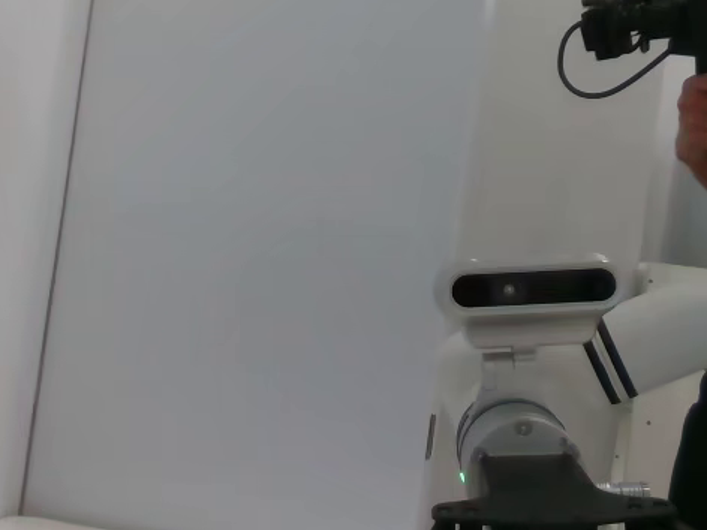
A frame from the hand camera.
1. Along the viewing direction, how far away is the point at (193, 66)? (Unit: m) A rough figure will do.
0.93 m from the camera.
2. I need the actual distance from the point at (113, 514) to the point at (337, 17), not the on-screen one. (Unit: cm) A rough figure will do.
It's about 54 cm.
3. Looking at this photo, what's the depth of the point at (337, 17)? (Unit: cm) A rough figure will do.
About 90 cm from the camera.
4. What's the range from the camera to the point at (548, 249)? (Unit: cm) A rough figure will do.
It's about 173 cm away.
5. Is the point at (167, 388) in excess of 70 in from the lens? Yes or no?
No.
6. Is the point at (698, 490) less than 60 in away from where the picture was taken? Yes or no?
Yes.
